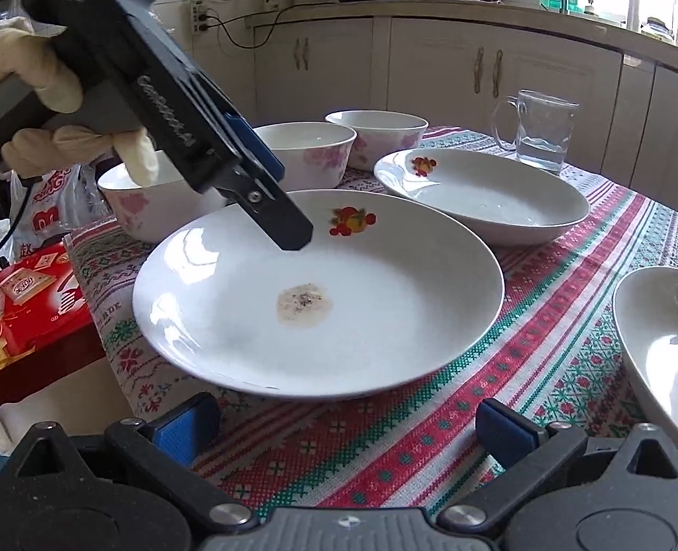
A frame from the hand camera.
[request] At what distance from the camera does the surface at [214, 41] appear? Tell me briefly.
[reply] Approximately 153.7 centimeters.
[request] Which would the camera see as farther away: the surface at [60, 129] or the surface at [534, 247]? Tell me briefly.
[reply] The surface at [534, 247] is the more distant one.
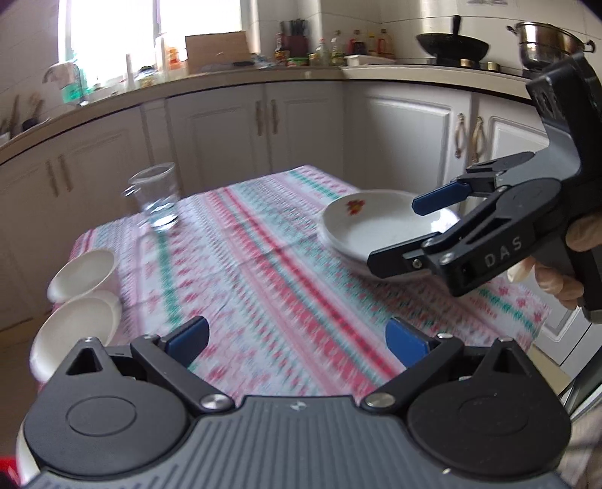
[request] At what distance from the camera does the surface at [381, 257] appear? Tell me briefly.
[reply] Approximately 18.1 centimeters.
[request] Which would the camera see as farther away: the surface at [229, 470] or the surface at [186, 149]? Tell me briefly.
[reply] The surface at [186, 149] is the more distant one.
